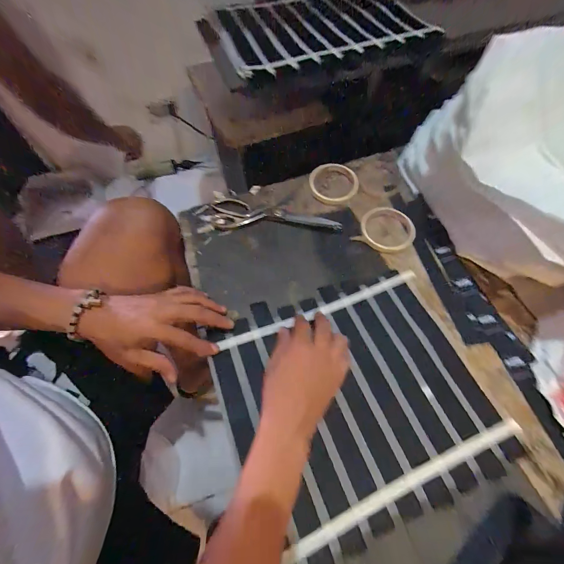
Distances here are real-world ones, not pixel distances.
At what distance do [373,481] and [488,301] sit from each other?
304 mm

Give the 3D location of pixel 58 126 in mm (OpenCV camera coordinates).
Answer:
(-618, -430, 743)

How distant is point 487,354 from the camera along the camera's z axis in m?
0.37

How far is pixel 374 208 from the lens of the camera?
0.49 metres

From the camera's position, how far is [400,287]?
16.54 inches

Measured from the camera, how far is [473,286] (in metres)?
0.42

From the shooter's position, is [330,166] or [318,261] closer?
[318,261]

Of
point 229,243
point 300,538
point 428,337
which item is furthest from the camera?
point 229,243

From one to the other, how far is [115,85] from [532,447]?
4.406 feet

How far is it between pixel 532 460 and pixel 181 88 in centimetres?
95.4

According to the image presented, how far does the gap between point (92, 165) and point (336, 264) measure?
809mm

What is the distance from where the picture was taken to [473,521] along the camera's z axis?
0.934 feet

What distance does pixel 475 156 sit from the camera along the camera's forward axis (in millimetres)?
363

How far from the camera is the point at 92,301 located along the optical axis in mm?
322

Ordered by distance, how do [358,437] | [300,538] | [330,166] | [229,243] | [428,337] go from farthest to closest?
[330,166] → [229,243] → [428,337] → [358,437] → [300,538]

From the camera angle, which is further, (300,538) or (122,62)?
(122,62)

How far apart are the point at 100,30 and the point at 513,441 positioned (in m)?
1.30

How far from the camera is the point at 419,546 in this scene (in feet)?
0.91

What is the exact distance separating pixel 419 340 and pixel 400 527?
0.708 feet

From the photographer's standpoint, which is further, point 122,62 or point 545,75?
point 122,62

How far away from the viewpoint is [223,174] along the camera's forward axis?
43.73 inches

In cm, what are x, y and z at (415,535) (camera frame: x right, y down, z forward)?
(14.0, 26.4, 28.0)

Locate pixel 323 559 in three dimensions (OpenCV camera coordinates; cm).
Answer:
(4.1, 27.9, 27.0)
